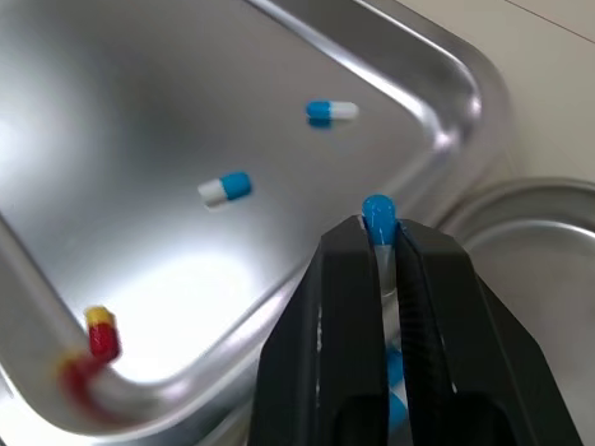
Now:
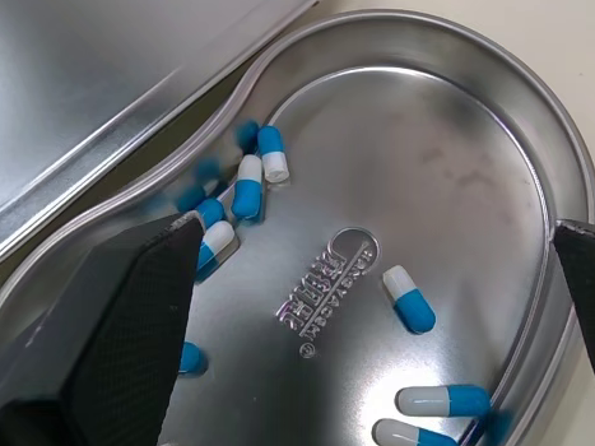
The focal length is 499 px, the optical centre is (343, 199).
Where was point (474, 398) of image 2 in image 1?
out of view
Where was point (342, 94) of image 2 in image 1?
[508, 252]
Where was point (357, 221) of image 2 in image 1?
hidden
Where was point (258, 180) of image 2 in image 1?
hidden
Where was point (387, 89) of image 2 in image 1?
[550, 247]
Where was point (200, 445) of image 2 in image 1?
out of view
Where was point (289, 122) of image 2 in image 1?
hidden
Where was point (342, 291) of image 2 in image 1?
out of view
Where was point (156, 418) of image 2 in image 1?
on the gripper
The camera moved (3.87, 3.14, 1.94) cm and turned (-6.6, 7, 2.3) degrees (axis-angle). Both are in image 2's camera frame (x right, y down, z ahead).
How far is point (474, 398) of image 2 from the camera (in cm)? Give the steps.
Match in image 1: out of view, so can't triangulate
Depth by eye ≈ 12.5 cm
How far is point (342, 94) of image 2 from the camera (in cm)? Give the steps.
Match in image 1: (508, 252)
Lens distortion: small
Corrected for the turn = (508, 252) rotated by (6.6, -7, -2.3) degrees = (443, 188)
Parallax in x = 443 - 342 = 101 px
Pixels from centre = 443 - 343 = 100 px
Depth = (focal length · move right - pixels from centre · move ahead) / parallax = (499 · 3.87 - 100 · 1.94) / 101 = (1931.13 - 194) / 101 = 1737.13 / 101 = 17.2 cm
